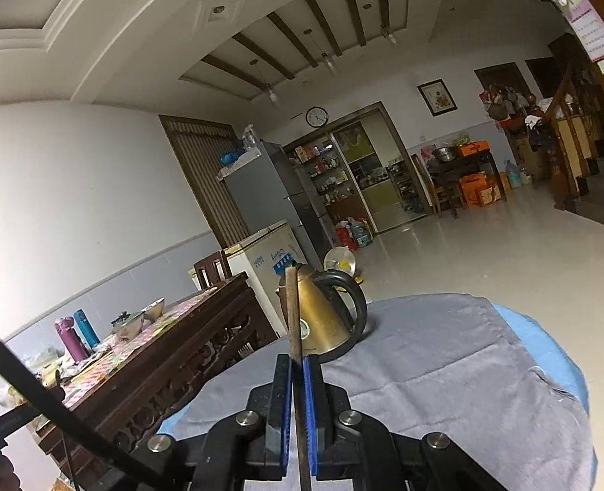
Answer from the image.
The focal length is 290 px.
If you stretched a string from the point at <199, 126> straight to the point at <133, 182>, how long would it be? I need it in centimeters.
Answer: About 159 cm.
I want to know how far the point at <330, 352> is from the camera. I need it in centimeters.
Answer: 59 cm, roughly.
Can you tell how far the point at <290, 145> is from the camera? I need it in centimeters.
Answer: 468 cm or so.
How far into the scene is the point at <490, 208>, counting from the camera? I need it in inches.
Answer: Close to 124 in.
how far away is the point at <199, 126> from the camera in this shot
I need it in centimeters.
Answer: That's 327 cm.
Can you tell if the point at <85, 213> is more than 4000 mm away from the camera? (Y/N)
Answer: N.
